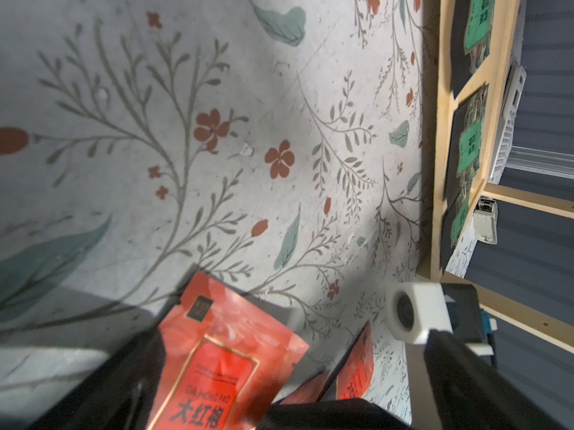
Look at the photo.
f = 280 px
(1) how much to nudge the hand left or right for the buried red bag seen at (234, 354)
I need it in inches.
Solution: Maybe 1.0 in to the left.
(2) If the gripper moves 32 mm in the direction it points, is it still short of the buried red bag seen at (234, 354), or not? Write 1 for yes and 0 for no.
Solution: 0
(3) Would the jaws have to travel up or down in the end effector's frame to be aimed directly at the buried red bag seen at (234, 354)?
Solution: It's down.
